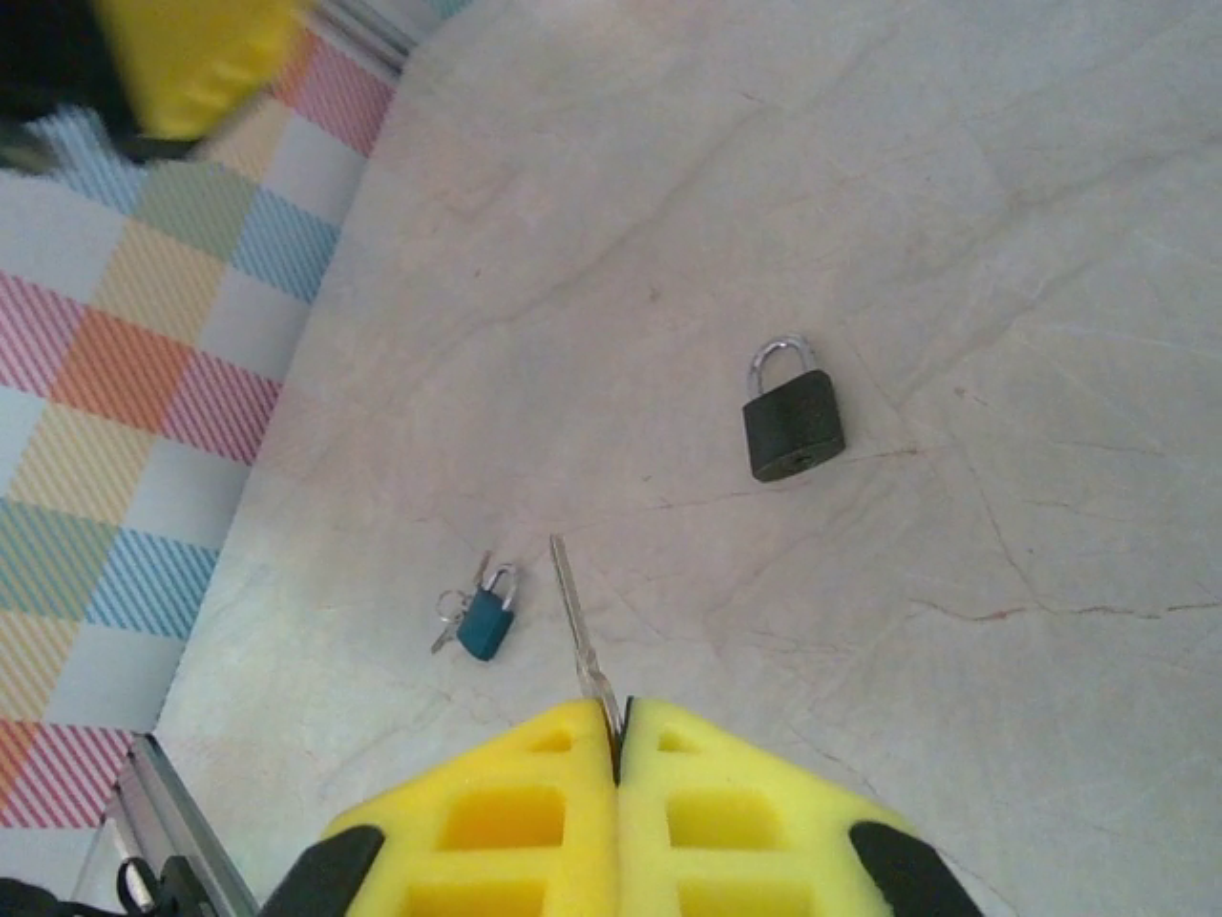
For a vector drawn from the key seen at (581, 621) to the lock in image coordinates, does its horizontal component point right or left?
right
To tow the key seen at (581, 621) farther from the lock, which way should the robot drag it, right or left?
left
